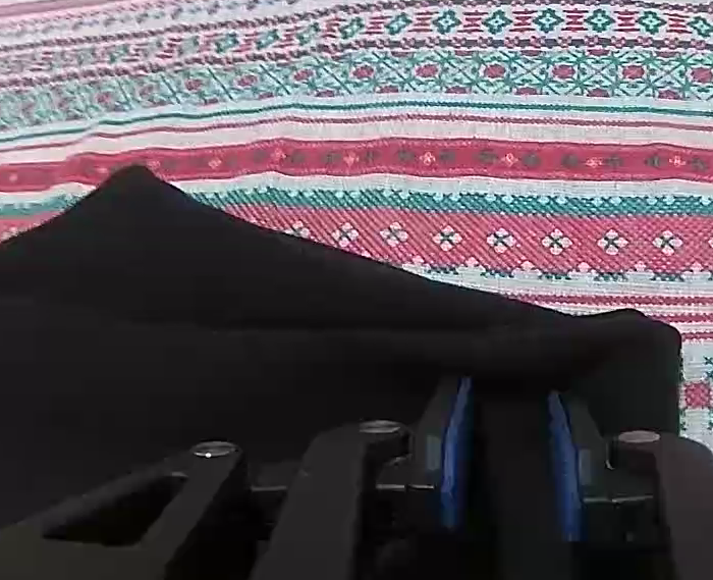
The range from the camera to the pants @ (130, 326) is 172 mm.
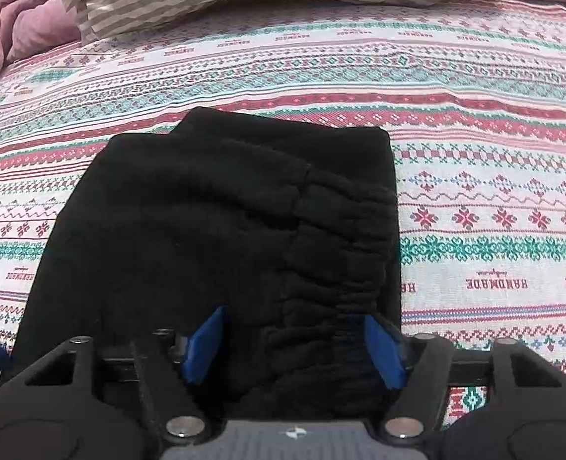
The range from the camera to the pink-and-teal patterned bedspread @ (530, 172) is 230 mm.
